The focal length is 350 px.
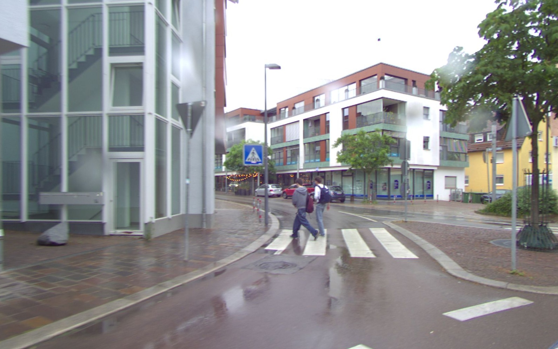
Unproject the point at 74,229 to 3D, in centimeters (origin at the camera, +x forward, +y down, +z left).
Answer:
(964, 150, 577)

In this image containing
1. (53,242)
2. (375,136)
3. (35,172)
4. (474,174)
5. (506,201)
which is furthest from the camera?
(474,174)

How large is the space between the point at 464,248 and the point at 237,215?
10.9 metres

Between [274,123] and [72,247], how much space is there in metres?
41.2

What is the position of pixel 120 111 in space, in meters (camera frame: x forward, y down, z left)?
(9.69, -1.70, 4.44)

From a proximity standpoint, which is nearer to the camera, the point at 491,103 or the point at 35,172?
the point at 491,103

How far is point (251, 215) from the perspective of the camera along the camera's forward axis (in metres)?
16.9

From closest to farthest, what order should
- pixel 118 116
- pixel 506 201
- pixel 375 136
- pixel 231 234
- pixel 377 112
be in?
pixel 231 234
pixel 118 116
pixel 506 201
pixel 375 136
pixel 377 112

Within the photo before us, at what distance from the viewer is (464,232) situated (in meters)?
10.3

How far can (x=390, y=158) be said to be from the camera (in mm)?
29675

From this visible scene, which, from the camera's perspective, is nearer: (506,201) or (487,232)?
(487,232)

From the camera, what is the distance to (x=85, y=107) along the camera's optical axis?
11.1m

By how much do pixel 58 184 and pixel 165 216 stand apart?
3148mm

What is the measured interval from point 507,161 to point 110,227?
156ft

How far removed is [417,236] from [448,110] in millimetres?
3333

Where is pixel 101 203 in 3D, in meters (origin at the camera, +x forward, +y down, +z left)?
(9.43, 0.76, 4.88)

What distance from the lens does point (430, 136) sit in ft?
117

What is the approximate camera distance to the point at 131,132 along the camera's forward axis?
41.6 feet

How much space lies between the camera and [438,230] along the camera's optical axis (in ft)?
35.3

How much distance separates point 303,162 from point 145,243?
3376 centimetres

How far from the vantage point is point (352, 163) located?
1141 inches

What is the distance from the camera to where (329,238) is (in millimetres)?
9923
